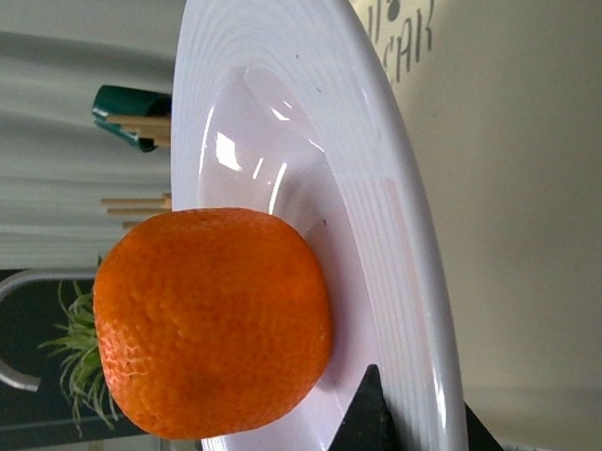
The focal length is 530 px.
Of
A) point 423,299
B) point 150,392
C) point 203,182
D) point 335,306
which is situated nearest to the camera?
point 423,299

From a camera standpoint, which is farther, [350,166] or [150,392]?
[150,392]

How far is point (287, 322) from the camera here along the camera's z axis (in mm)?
144

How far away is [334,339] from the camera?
0.16 meters

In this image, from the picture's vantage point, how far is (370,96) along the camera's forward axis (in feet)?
0.24

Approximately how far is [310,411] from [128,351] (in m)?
0.07

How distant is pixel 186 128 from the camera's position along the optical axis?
216 millimetres

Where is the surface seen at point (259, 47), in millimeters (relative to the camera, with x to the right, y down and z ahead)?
(-10, -43, 133)

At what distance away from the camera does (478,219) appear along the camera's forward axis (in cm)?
18.9

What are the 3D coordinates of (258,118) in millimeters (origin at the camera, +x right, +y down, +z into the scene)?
(-13, -34, 174)

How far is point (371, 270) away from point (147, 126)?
50.9 cm

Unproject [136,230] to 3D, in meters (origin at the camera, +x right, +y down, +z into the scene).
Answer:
(-0.045, 0.001, 0.150)

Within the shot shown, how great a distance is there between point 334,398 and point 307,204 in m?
0.06

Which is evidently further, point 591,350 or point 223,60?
point 223,60

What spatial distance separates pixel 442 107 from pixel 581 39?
0.07 metres

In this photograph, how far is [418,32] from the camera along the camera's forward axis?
0.24 metres

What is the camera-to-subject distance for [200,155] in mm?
208

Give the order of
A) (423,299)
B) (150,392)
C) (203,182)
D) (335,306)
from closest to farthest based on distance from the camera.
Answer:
1. (423,299)
2. (150,392)
3. (335,306)
4. (203,182)

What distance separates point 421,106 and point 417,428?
0.618 feet

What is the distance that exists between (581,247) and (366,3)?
21.2 cm

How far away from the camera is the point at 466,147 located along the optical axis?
7.88 inches

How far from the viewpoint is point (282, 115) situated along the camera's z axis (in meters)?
0.16
